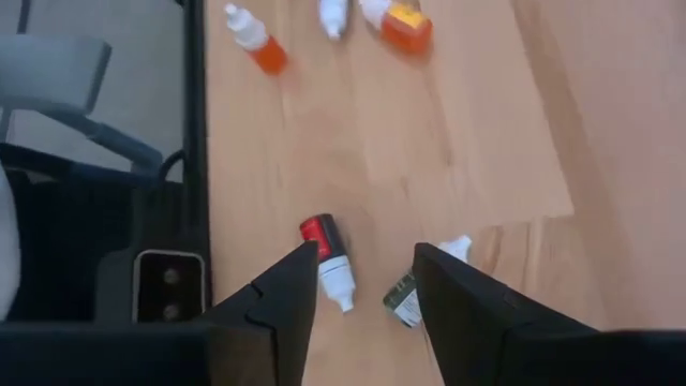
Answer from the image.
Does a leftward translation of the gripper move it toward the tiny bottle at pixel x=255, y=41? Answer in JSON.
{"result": true}
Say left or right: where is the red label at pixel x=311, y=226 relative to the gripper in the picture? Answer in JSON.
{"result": "left"}
